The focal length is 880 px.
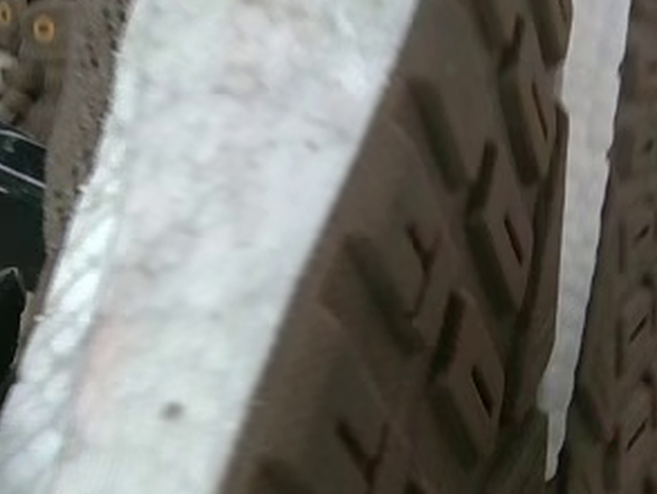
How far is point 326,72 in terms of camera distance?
0.066 m

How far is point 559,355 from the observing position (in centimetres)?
10.1

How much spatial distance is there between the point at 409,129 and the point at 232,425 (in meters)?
0.026

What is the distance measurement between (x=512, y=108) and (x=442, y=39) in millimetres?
16

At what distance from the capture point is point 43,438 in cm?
6.5

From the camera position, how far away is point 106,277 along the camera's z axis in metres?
0.065

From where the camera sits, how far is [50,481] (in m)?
0.064

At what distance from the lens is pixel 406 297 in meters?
0.069

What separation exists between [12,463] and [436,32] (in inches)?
1.86

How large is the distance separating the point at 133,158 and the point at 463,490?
42mm

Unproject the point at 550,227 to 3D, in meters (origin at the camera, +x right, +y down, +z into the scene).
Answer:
(0.024, -0.002, 0.097)

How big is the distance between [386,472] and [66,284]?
0.029m

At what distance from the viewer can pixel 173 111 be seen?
0.066 meters

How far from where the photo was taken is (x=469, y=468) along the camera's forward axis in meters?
0.082

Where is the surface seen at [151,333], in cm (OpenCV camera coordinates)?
(-1.3, 0.6, 6.3)

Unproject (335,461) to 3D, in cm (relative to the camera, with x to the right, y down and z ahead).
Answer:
(0.0, 1.5, 6.3)

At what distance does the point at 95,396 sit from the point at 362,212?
2.4cm

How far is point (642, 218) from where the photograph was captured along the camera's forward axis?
0.123 metres
